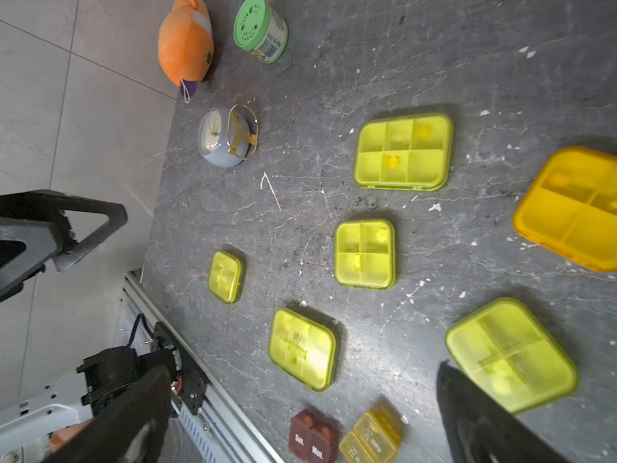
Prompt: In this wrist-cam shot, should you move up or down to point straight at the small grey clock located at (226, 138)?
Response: up

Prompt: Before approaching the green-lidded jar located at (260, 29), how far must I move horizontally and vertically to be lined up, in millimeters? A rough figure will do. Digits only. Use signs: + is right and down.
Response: [-72, -145]

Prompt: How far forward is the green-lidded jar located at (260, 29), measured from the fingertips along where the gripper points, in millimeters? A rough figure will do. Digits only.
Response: 388

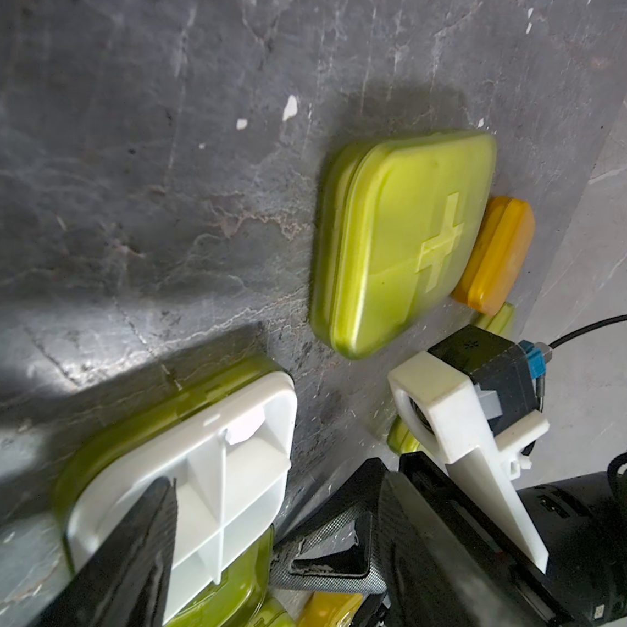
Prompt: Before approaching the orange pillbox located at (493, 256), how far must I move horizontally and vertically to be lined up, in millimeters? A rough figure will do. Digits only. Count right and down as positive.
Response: [134, -2]

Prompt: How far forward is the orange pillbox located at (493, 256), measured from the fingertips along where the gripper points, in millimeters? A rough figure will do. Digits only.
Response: 152

